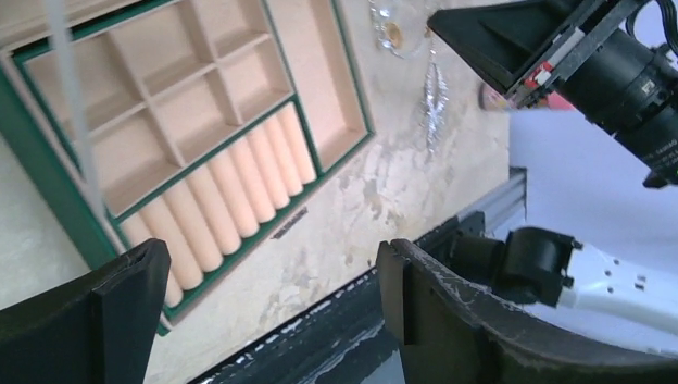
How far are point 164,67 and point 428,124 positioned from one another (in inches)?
15.30

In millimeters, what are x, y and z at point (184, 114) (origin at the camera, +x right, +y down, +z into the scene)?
(-91, -45, 266)

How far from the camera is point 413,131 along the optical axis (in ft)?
1.816

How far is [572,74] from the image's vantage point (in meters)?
0.325

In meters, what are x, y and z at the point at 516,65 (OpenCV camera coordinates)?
(0.124, -0.089, 0.334)

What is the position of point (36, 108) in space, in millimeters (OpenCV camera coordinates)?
(-130, -36, 188)

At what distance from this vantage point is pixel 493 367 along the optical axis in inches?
2.92

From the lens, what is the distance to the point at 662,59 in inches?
12.39

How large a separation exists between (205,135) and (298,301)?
0.207m

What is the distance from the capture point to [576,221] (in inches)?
32.73

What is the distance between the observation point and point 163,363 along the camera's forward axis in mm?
324

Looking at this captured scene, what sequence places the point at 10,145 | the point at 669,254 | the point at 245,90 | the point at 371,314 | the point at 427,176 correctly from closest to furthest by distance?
the point at 10,145
the point at 245,90
the point at 371,314
the point at 427,176
the point at 669,254

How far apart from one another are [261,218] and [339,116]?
0.390 ft

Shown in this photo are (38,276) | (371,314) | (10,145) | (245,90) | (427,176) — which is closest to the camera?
(10,145)

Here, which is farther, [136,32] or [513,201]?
[513,201]

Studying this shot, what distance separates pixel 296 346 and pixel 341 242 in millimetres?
108

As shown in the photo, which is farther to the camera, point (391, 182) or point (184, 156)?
point (391, 182)

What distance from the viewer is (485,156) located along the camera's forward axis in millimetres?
729

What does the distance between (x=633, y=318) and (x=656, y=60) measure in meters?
0.311

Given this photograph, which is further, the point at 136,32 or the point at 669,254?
the point at 669,254

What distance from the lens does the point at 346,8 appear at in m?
0.432

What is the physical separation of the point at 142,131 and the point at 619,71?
0.984 feet

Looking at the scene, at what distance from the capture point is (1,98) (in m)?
0.192
